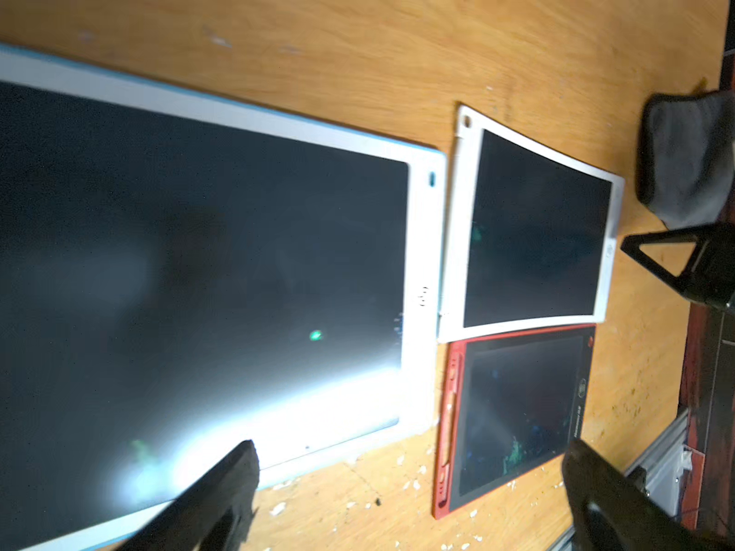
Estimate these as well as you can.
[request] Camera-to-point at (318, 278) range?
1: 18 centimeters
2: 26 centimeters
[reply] 1: 18 centimeters
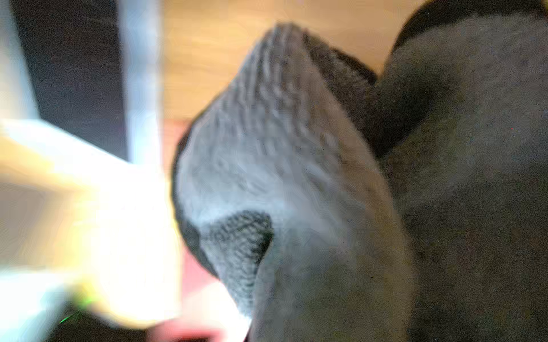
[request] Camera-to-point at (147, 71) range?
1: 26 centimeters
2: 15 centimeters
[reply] 2: 15 centimeters
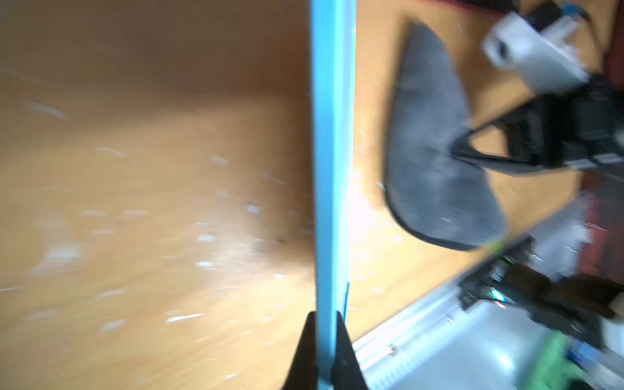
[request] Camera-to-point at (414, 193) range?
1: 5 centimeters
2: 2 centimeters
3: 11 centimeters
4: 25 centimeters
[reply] 4: 25 centimeters
